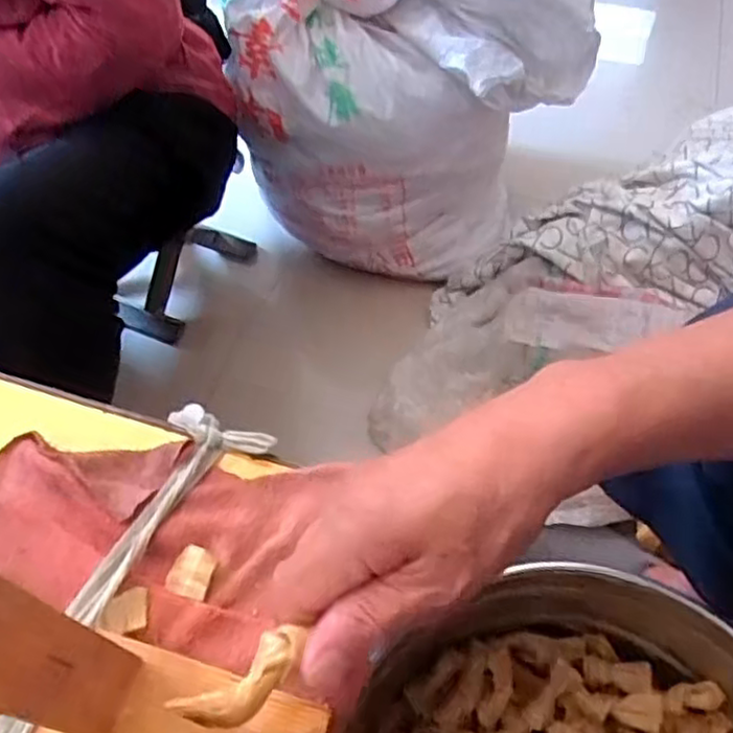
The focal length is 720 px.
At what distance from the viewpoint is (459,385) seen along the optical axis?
0.91 m

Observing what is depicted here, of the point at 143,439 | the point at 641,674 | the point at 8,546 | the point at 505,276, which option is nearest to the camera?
the point at 8,546

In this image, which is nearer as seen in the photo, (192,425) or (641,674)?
(192,425)

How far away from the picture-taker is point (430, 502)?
0.27 meters

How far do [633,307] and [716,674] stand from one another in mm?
400

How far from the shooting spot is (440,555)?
271 mm

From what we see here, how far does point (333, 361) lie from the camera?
44.05 inches

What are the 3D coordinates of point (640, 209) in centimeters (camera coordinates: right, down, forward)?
(32.4, -18.5, 81.0)

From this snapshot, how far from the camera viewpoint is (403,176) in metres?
0.85

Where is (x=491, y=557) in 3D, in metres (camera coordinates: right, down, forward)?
(0.047, 0.071, 0.274)

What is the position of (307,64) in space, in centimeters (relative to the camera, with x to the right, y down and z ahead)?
(-6.7, -34.3, 78.9)

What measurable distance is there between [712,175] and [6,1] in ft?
2.43

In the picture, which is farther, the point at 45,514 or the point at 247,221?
the point at 247,221

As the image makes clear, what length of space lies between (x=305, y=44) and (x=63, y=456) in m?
0.58

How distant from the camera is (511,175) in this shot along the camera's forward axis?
1.04m

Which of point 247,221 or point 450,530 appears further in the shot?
point 247,221

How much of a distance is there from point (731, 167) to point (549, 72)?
0.24 metres

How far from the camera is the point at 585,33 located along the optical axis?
794 mm

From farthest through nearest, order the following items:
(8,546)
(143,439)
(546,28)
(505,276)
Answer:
1. (505,276)
2. (546,28)
3. (143,439)
4. (8,546)

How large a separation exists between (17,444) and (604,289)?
0.64 meters

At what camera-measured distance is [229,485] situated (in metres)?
0.38

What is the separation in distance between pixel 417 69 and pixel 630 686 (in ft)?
2.12

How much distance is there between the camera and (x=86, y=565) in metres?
0.36
